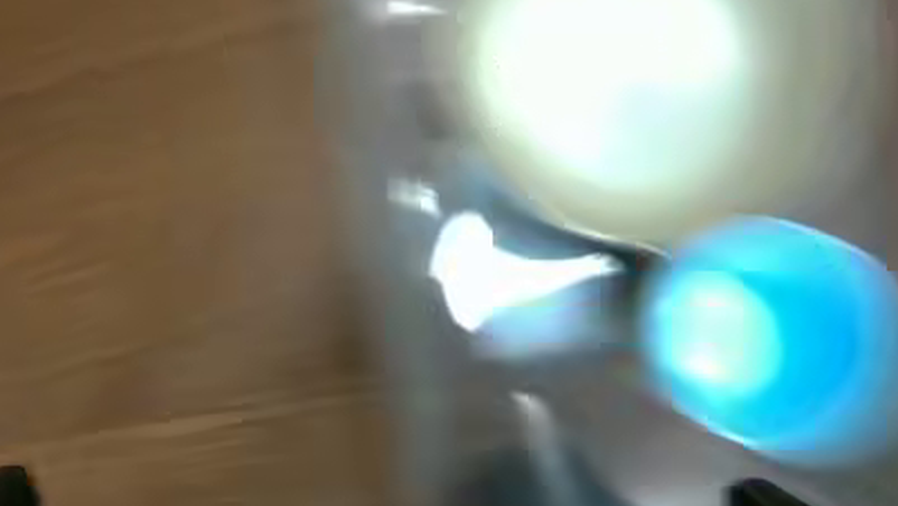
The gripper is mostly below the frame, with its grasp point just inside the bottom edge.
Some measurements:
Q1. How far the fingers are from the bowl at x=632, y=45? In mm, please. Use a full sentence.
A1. From the end effector fingertips to the bowl at x=632, y=45 it is 329 millimetres.

